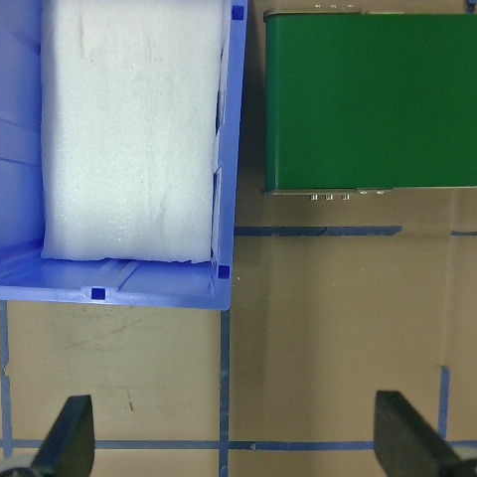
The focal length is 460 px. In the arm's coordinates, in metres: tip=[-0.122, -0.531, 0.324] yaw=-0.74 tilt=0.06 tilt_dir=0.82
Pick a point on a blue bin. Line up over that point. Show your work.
Blue bin: at (3, 198)
Going straight down, the gripper lands at: (212, 301)
Gap right in the image ~ -0.170 m
Gap up in the image ~ 0.083 m
Image right, in the arm's axes = (cos(yaw), sin(yaw)) = (cos(-0.74), sin(-0.74)) = (0.738, -0.674)
Image up, in the arm's axes = (-sin(yaw), cos(yaw)) = (0.674, 0.738)
Move = gap right * image right + gap up * image up = -0.170 * (0.738, -0.674) + 0.083 * (0.674, 0.738) = (-0.070, 0.176) m
Goal = tip + move = (-0.122, -0.531) + (-0.070, 0.176) = (-0.192, -0.355) m
Distance to move = sqrt((-0.070)**2 + 0.176**2) = 0.189 m
Already lined up (within 0.02 m)? 0.189 >= 0.02, so no
